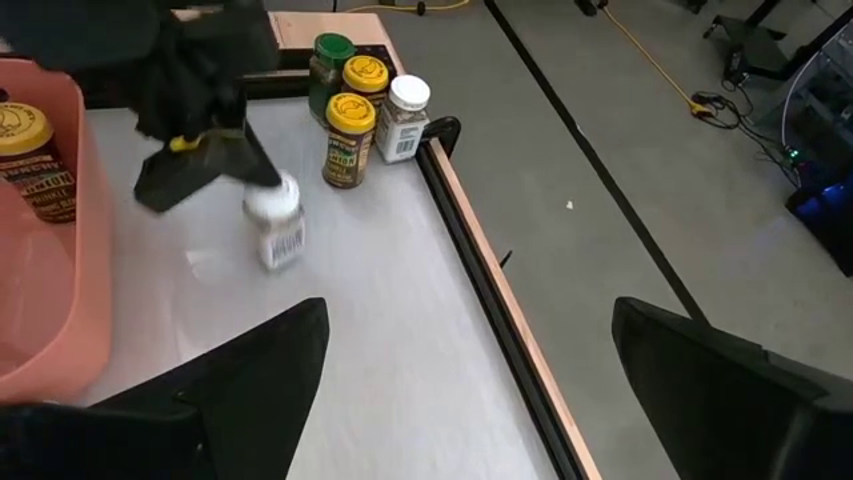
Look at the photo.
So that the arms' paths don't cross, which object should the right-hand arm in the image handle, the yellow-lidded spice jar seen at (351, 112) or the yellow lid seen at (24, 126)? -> the yellow-lidded spice jar
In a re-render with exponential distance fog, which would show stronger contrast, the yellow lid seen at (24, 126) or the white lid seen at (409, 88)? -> the yellow lid
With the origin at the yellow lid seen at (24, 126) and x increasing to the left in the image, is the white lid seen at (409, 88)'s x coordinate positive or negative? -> negative
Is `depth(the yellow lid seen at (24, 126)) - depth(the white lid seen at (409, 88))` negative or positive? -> negative
